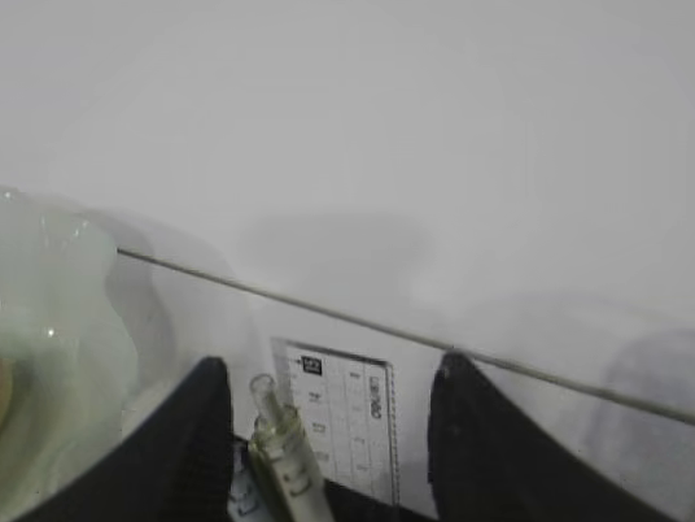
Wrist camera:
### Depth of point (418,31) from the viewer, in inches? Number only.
17.2

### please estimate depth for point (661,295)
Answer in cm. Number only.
31.0

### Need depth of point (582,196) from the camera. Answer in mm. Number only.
346

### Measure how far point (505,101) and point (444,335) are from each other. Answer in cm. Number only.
16.5

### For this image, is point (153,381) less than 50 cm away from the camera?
Yes

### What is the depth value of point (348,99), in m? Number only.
0.405

